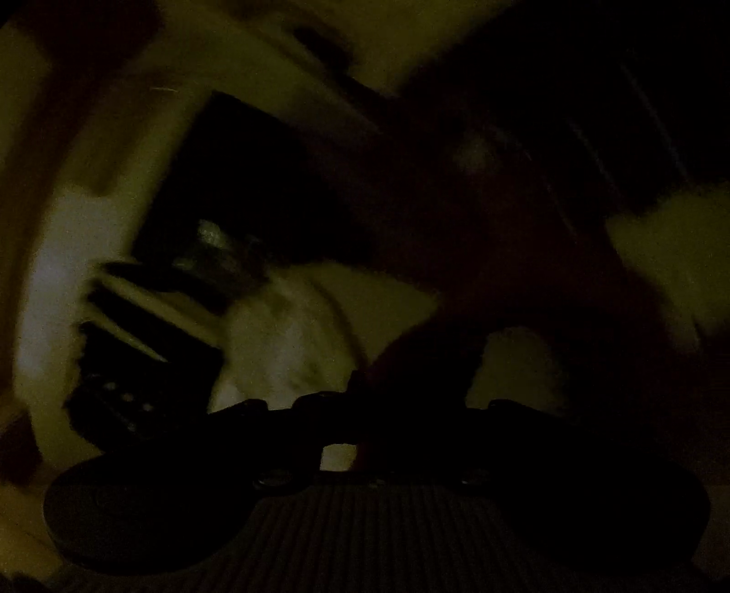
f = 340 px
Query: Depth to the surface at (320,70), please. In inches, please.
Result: In this image, the depth of the surface at (320,70) is roughly 57.1 inches.
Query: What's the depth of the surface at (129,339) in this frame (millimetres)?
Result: Measured from the camera, the surface at (129,339) is 1527 millimetres away.
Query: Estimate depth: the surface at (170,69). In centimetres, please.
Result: The surface at (170,69) lies at roughly 145.4 centimetres from the camera.
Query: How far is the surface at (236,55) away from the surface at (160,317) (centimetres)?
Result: A string stretched from the surface at (236,55) to the surface at (160,317) would measure 151.8 centimetres.
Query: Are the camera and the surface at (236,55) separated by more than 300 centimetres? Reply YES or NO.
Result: NO
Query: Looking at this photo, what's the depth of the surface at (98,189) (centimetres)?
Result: Seen from the camera, the surface at (98,189) lies at a depth of 150.5 centimetres.
